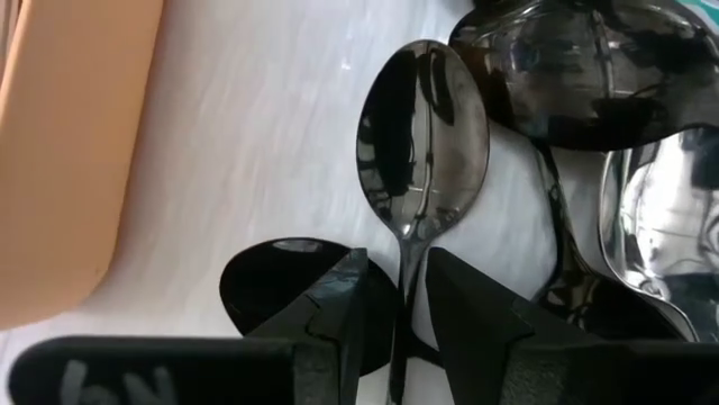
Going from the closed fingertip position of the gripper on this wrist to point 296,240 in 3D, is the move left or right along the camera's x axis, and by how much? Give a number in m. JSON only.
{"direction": "left", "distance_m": 0.030}

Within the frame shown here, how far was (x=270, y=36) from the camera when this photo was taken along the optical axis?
0.113m

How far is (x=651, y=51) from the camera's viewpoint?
4.02 inches

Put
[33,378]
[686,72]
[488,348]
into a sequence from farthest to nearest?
[686,72] > [488,348] > [33,378]

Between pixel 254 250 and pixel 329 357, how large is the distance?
0.062m

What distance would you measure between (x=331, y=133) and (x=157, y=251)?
67 millimetres

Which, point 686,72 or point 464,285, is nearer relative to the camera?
point 464,285

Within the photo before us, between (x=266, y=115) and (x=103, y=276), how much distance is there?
76 mm

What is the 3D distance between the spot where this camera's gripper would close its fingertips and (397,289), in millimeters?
7

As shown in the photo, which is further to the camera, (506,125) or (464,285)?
(506,125)

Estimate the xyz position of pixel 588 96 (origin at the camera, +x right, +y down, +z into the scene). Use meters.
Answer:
(0.066, -0.032, 0.105)

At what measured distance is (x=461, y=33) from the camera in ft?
0.376

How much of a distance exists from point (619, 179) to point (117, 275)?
161 millimetres

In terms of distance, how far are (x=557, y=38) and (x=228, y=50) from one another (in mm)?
101

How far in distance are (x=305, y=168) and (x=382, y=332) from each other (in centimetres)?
5.5

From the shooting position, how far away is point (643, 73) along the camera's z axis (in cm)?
10.2

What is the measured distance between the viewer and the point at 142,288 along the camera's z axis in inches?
4.53

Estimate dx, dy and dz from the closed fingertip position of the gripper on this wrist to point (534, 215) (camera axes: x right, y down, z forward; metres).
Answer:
(0.045, -0.016, 0.007)

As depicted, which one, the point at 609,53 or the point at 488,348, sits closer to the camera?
the point at 488,348

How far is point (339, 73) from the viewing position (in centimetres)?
10.7

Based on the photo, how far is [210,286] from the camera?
0.111 metres

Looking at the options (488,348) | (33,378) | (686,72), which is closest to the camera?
(33,378)

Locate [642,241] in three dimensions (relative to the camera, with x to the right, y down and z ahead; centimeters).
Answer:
(8.4, 1.1, 10.8)

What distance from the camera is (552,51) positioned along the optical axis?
0.107m

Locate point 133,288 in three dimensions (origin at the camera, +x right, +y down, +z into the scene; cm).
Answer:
(-7.3, 2.6, 11.5)

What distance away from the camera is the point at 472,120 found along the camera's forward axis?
111 millimetres
